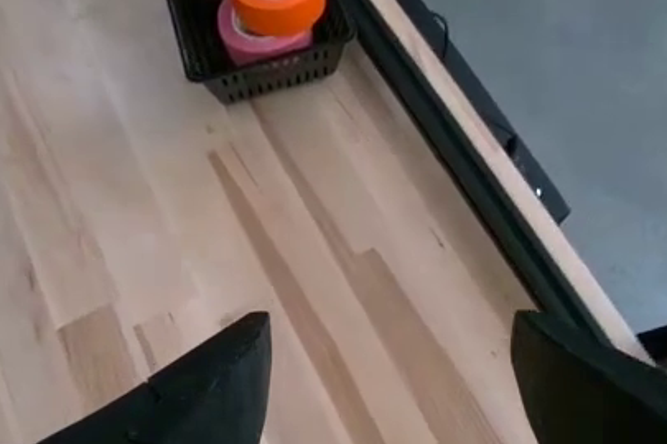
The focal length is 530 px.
[request] Along the line the hand is pointing, how far ahead of the fingertips does the black basket at column 234, row 83 lie?
A: 27.4 cm
B: 18.0 cm
[reply] A
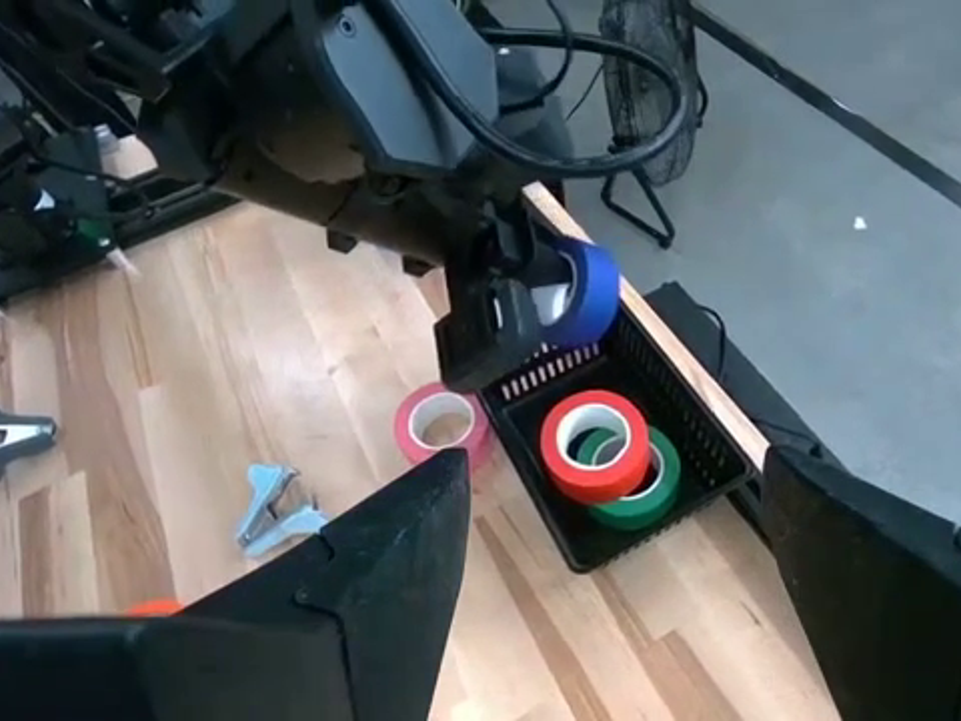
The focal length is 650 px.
[request] Along the line the hand is pointing, how far ahead of the fingertips does the small black basket at column 621, row 363 lie?
A: 20.3 cm
B: 32.0 cm
[reply] B
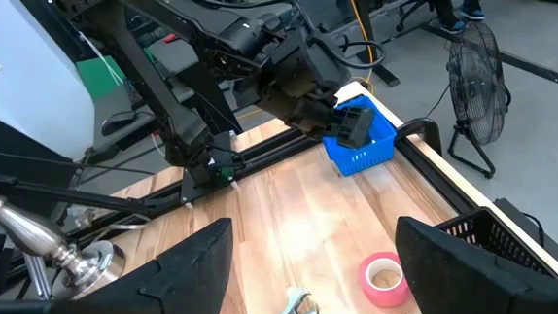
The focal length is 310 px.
[request] Along the line the hand is pointing, how far ahead of the fingertips does the red tape roll at column 391, row 296 lie?
A: 19.2 cm
B: 10.6 cm
[reply] A
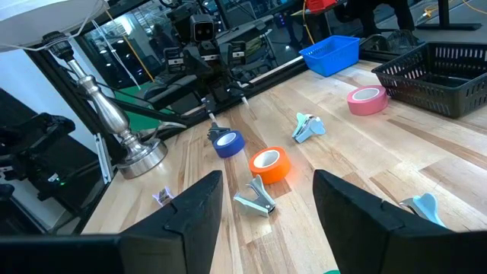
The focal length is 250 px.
[request] Along the line the hand is pointing, how far ahead of the fingertips does the black basket at column 445, row 74 lie?
A: 14.8 cm
B: 31.6 cm
[reply] B
